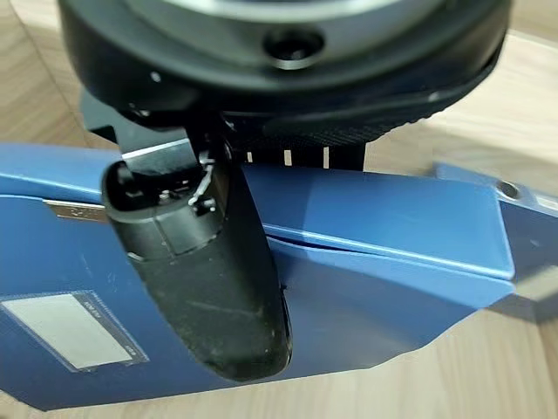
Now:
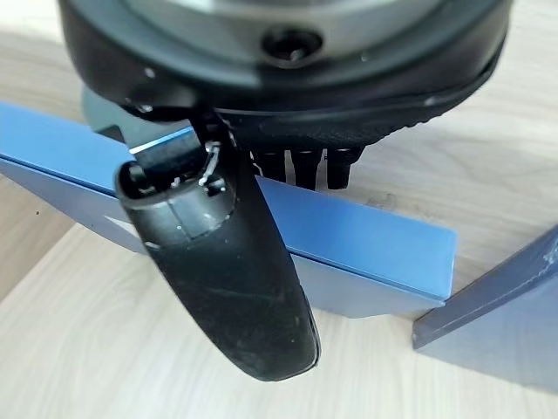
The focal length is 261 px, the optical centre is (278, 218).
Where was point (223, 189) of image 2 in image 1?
moved
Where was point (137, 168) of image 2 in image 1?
on the gripper
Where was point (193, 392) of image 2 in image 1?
hidden
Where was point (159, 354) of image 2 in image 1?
hidden
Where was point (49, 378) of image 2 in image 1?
hidden
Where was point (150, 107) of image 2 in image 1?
on the gripper
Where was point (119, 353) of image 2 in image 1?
hidden
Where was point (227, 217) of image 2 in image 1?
moved
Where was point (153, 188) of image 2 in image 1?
on the gripper
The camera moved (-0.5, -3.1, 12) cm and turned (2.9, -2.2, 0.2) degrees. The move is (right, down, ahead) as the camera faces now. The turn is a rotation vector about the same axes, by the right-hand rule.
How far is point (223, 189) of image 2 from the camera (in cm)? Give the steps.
Match in image 1: it moved, so can't triangulate
Estimated depth: about 5.8 cm
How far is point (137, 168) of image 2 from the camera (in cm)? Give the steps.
Match in image 1: it moves with the camera, so can't triangulate
Estimated depth: about 6.1 cm
